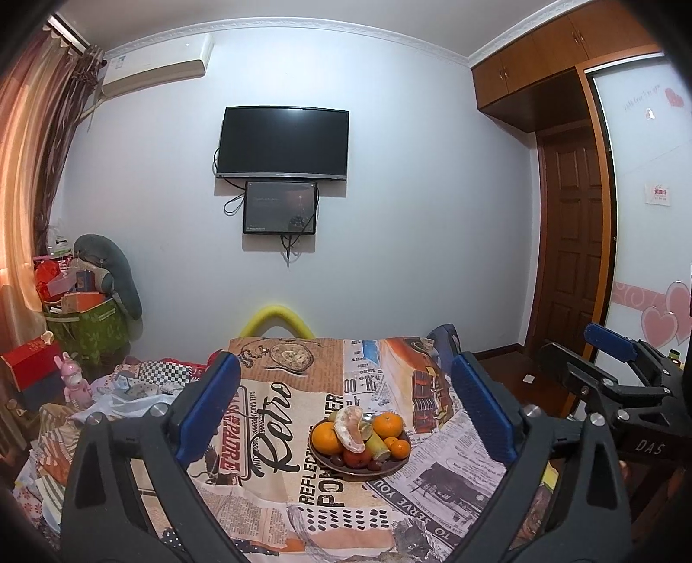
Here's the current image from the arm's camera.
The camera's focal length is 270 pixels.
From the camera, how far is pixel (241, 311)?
145.1 cm

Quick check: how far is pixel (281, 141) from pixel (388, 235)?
83.7 cm

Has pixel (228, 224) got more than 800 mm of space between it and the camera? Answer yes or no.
yes

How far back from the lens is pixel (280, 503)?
29.1 cm

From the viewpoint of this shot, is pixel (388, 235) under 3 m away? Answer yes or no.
yes

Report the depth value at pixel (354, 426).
41.6 cm

